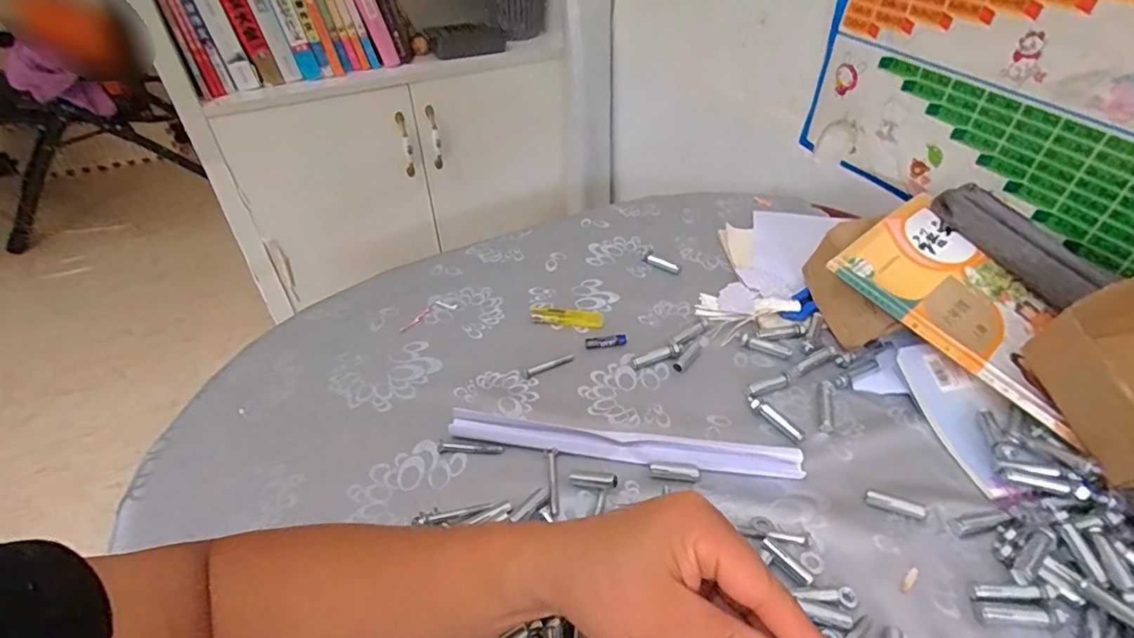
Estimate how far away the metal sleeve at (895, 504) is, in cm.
42.2
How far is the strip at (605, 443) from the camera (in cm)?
46.2
